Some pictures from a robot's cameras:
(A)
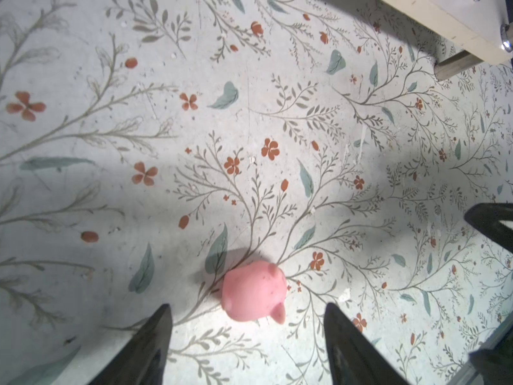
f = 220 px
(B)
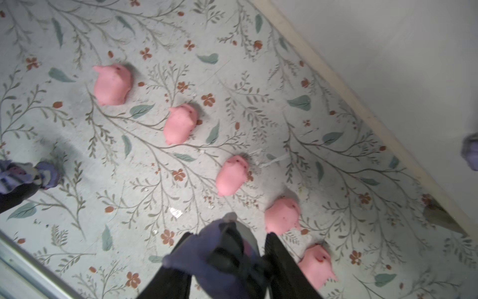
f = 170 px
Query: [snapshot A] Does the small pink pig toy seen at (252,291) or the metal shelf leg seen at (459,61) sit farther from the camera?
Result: Farther: the metal shelf leg
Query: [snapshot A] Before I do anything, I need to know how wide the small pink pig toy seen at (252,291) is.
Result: Roughly 43 millimetres.
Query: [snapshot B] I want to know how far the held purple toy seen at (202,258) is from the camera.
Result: About 72 millimetres.
